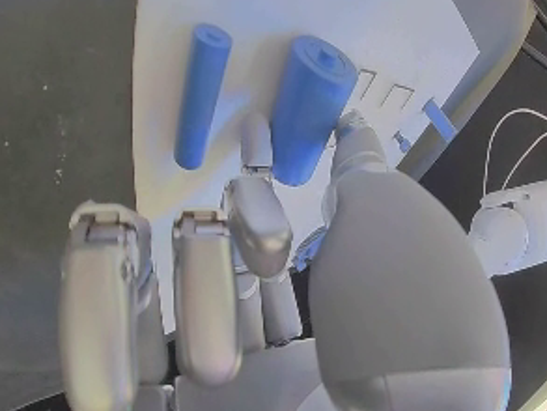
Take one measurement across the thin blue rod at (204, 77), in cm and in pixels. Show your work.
True span ≈ 5.0 cm
Endpoints: (190, 169), (213, 27)
Span in the image = √((213 − 190)² + (169 − 27)²) = 144 px
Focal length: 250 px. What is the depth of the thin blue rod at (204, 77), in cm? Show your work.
Depth = focal length × true span / span in the image = 250 × 5.0 / 144 = 8.7 cm
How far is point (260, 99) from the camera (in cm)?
12.6
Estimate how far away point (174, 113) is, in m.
0.10
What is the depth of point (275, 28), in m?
0.10
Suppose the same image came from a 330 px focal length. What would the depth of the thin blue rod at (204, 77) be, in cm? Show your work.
Depth = focal length × true span / span in the image = 330 × 5.0 / 144 = 11.5 cm
